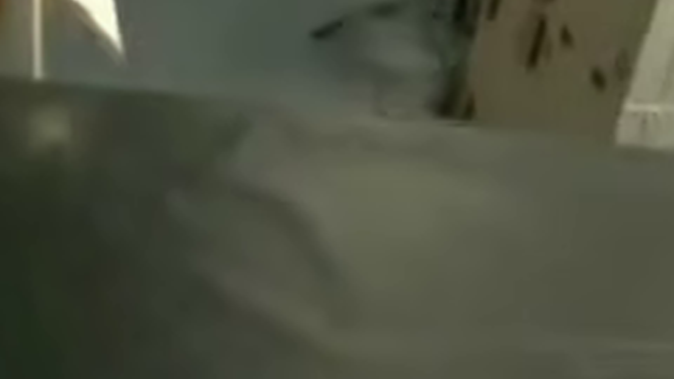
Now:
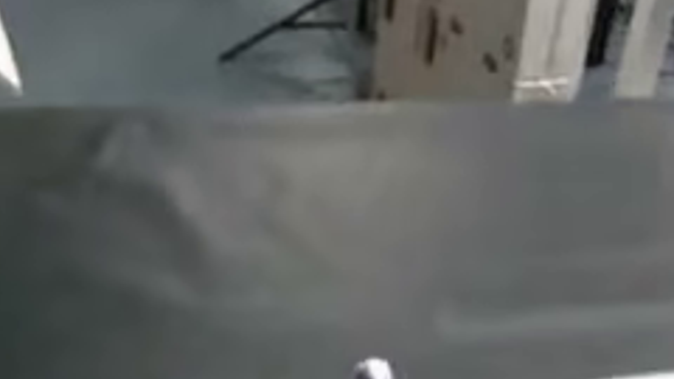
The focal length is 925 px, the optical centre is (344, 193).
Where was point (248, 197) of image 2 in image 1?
[389, 226]
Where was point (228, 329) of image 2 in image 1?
out of view
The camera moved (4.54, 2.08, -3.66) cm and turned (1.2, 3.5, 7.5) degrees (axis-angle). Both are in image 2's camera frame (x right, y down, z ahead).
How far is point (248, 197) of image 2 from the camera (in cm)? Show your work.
Same point in image 1: (389, 226)
Lens distortion: small
Without the rotation = (389, 226) rotated by (-1.2, -3.5, -7.5) degrees = (338, 243)
Disparity in x = 338 − 248 = 90 px
Pixels from centre = 338 − 344 = -6 px
Depth = (focal length × move right − pixels from centre × move ahead) ÷ disparity = (925 × 4.54 − (-6) × (-3.66)) ÷ 90 = (4199.5 − 21.96) ÷ 90 = 4177.54 ÷ 90 = 46.4 cm
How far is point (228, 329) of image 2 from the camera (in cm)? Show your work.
Same point in image 1: out of view, so can't triangulate
Estimated depth ≈ 38.5 cm
